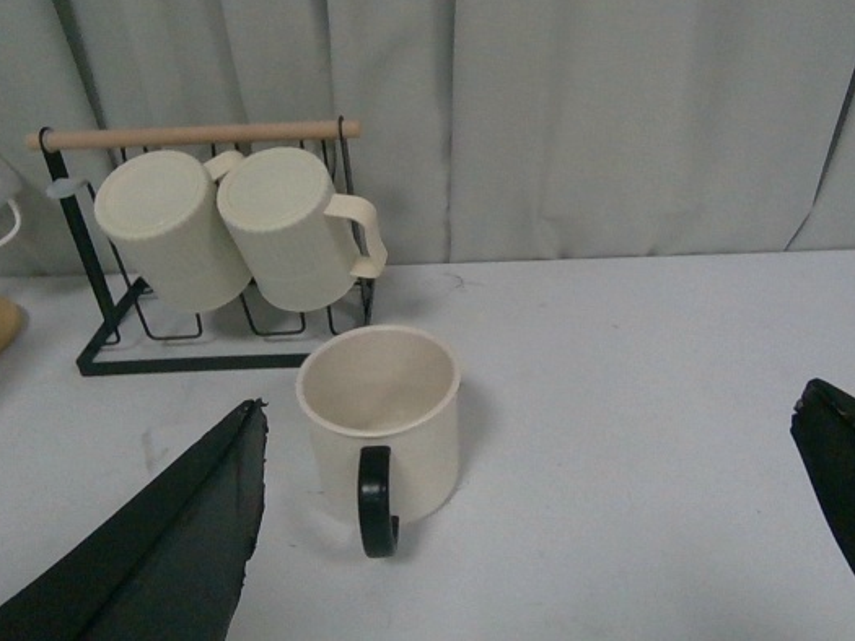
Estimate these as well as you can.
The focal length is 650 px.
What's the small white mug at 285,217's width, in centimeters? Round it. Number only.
8

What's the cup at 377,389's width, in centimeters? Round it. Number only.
8

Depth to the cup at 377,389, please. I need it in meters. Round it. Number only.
0.44

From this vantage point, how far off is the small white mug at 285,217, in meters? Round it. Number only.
0.41

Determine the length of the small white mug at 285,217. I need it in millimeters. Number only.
118

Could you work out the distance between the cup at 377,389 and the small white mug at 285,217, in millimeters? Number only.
129

